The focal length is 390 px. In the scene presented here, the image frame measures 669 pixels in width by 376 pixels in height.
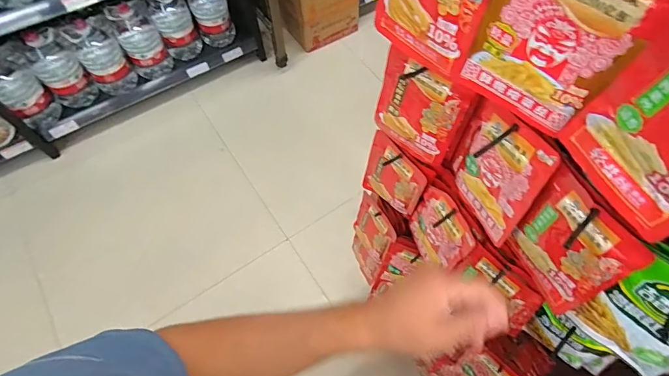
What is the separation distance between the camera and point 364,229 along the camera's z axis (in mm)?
791

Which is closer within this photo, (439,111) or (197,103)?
(439,111)

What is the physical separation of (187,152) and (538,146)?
1895 mm

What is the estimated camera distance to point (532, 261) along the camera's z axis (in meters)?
0.45

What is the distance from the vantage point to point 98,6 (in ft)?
4.70

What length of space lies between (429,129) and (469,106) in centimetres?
6.2

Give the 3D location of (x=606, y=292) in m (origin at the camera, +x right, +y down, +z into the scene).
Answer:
(0.271, 0.104, 0.374)

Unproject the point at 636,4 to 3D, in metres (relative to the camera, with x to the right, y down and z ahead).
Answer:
(0.197, -0.120, 0.234)

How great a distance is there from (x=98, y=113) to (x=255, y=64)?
668 millimetres

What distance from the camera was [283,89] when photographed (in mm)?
1943

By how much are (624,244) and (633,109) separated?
0.418 ft

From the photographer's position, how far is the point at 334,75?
78.05 inches

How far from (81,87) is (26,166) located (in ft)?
1.18

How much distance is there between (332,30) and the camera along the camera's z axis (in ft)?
5.91

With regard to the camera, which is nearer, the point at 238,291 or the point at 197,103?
the point at 238,291

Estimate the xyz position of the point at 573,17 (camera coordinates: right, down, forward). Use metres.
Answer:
(0.171, -0.122, 0.261)

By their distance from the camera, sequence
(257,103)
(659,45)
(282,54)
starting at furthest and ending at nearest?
(257,103)
(282,54)
(659,45)

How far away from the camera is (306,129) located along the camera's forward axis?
216.3cm

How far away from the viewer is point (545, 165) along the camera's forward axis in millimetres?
362

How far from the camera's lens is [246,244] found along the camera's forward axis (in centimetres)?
242.4

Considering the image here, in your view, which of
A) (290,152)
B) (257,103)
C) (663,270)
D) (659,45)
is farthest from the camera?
(290,152)

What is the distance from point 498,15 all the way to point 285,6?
59.61 inches
